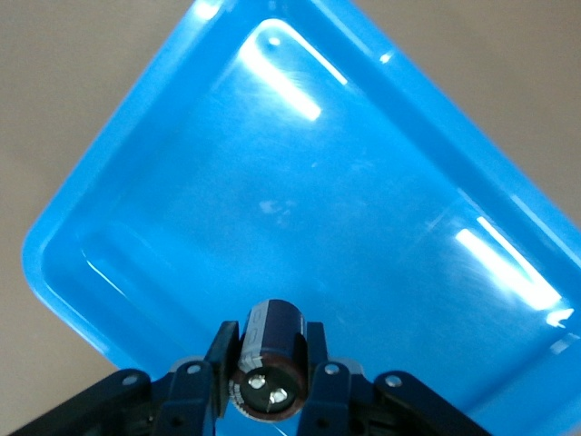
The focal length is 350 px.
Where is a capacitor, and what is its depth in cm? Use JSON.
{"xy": [267, 386], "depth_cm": 12.6}
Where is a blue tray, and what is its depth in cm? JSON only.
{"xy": [281, 159], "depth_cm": 22.9}
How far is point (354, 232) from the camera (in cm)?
23.5
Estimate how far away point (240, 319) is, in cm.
25.6
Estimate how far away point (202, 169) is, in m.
0.235
